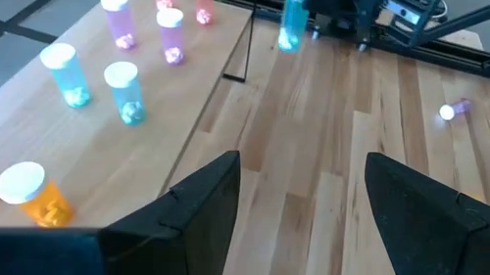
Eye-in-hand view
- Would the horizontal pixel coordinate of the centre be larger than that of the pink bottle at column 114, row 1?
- yes
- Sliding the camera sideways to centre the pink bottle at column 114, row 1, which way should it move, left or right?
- left
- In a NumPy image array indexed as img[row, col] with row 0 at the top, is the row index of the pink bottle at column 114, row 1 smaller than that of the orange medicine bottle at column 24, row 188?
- yes
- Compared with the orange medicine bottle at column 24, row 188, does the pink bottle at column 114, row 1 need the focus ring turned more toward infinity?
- yes
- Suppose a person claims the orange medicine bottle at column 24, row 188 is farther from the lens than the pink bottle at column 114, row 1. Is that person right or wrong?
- wrong
